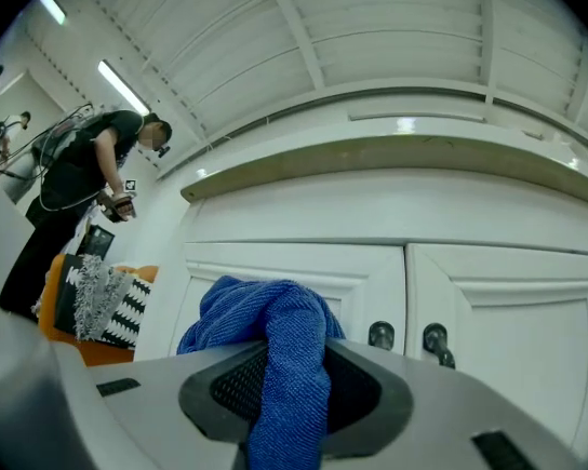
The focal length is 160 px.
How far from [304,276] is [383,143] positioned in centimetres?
15.1

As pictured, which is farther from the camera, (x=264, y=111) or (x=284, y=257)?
(x=264, y=111)

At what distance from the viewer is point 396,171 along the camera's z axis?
15.3cm

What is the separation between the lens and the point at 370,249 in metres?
0.124

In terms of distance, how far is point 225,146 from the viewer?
2.075 meters

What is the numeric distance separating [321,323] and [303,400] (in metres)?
0.043

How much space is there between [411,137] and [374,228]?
101mm

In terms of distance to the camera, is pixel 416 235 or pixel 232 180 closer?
pixel 416 235

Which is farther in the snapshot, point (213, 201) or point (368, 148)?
point (213, 201)

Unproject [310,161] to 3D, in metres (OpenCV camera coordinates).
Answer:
(0.019, -0.085, 0.180)

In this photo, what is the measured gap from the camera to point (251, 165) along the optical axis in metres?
0.203

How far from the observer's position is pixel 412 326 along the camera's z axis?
8.3 cm

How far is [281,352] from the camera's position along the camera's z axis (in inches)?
2.79

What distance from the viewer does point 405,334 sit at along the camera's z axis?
8.3cm

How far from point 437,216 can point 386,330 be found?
105mm

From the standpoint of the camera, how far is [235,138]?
208.0 centimetres

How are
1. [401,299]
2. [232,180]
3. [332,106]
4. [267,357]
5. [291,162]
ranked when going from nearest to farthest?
[267,357] → [401,299] → [291,162] → [232,180] → [332,106]

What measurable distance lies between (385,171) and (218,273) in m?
0.214

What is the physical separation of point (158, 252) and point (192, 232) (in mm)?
1702

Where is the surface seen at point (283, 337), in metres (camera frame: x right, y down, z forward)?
(-0.006, 0.054, 0.075)

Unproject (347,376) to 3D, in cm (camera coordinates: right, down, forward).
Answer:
(2.6, 6.8, 5.9)

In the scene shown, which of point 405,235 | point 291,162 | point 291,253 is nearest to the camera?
point 405,235

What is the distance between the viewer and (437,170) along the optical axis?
135mm
